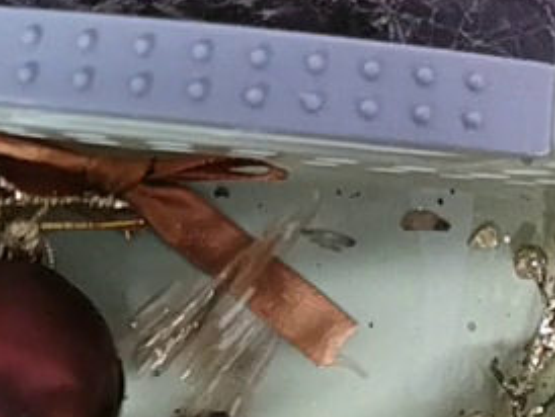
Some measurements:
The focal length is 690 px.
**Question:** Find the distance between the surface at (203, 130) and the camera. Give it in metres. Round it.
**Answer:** 0.08m

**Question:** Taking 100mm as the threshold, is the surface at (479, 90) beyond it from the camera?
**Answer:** no

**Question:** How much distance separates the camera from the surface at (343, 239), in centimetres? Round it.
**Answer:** 16cm

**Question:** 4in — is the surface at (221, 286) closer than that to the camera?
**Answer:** no

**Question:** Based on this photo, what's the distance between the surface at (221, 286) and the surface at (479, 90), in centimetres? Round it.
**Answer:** 9cm

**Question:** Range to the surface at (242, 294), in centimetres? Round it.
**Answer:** 16cm

